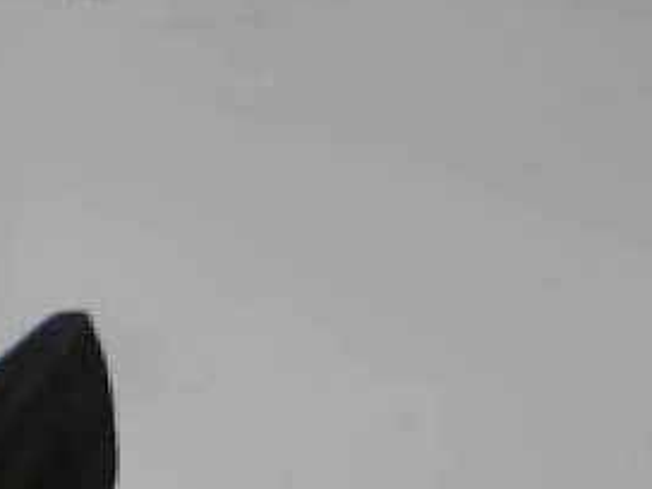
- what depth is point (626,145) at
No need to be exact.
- 396 millimetres
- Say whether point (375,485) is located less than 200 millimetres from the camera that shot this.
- no
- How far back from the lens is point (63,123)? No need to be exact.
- 411 millimetres
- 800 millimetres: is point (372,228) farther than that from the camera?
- no
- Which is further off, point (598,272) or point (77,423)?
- point (598,272)
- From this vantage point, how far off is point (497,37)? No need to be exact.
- 427 millimetres
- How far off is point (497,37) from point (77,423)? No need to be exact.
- 341 millimetres
